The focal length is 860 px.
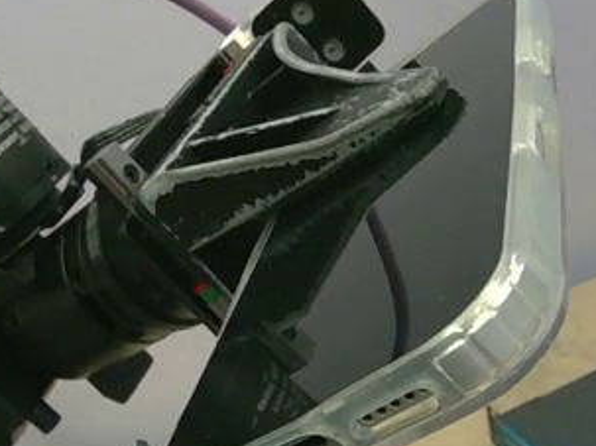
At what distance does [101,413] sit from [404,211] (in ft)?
2.28

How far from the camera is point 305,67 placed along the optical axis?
0.812 feet

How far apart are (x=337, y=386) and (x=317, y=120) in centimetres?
10.3

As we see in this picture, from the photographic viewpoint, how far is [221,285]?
225mm

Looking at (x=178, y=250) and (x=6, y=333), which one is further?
(x=6, y=333)

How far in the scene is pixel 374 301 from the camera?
0.466 feet

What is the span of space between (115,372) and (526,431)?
1.445 ft

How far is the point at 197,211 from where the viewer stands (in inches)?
8.41

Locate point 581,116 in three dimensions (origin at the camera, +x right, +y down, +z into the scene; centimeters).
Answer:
(26.9, -10.1, 85.1)

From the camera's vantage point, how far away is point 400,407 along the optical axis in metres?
0.12

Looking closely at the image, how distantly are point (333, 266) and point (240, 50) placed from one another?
5.43 inches

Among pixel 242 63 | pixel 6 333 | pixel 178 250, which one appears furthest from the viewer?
pixel 6 333

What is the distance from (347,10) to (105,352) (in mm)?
156

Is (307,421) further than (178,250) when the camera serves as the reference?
No

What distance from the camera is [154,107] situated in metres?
0.71

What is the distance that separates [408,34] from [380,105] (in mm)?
589

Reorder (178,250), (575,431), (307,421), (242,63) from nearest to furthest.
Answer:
(307,421)
(178,250)
(242,63)
(575,431)

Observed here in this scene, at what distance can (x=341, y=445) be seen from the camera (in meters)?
0.12

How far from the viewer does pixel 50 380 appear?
326mm

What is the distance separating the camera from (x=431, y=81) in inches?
7.37

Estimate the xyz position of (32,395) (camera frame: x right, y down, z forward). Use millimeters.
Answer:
(-103, 67, 320)

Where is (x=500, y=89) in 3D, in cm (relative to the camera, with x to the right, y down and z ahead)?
(3.9, -2.6, 17.2)
